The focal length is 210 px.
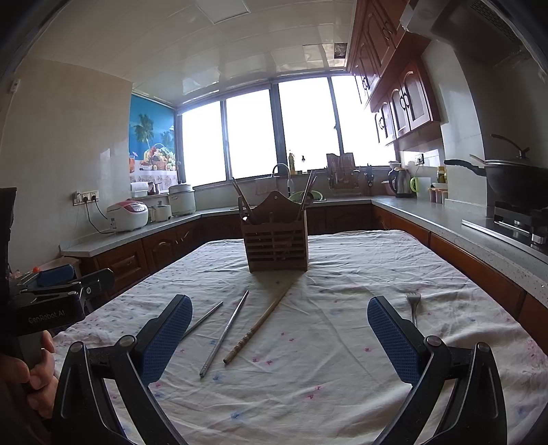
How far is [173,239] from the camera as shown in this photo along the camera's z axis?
142.8cm

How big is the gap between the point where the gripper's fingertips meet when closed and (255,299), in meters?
0.259

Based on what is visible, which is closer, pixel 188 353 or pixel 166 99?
pixel 188 353

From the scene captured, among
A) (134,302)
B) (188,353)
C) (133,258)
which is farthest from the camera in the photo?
(133,258)

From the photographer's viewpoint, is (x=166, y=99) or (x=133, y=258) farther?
(x=166, y=99)

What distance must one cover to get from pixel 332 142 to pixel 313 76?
0.869 meters

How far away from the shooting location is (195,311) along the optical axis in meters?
0.339

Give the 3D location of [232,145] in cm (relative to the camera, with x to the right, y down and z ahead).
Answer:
(-56.5, -109.5, 237.1)

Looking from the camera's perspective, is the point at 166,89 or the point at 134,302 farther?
the point at 166,89

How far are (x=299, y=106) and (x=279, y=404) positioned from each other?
8.418ft

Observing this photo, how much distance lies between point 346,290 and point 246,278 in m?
0.223

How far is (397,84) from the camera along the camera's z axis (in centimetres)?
101.8

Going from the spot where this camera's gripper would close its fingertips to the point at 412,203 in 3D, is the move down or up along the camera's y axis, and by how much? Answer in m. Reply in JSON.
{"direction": "up", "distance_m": 0.216}

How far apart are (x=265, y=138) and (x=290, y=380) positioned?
2454 mm

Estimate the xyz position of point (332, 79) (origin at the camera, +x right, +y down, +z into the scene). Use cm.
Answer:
(63.2, -183.5, 192.8)

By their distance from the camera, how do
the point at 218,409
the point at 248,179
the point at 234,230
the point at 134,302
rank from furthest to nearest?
the point at 248,179 > the point at 234,230 > the point at 134,302 > the point at 218,409

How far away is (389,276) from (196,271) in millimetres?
480

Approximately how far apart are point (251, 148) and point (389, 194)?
160.4 centimetres

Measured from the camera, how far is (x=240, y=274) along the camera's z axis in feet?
1.635

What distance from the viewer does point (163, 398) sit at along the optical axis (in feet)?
0.491

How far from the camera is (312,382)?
0.178m

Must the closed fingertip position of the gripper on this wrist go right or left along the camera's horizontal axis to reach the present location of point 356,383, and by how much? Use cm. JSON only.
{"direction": "right", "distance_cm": 7.8}

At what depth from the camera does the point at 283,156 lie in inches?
89.03

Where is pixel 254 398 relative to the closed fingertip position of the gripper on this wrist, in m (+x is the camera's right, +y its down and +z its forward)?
(-0.025, 0.127, 0.033)

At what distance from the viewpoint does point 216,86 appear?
2.063 m

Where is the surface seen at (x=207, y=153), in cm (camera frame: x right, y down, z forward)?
(-90.8, -103.4, 244.2)

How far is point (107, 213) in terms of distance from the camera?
118.8 centimetres
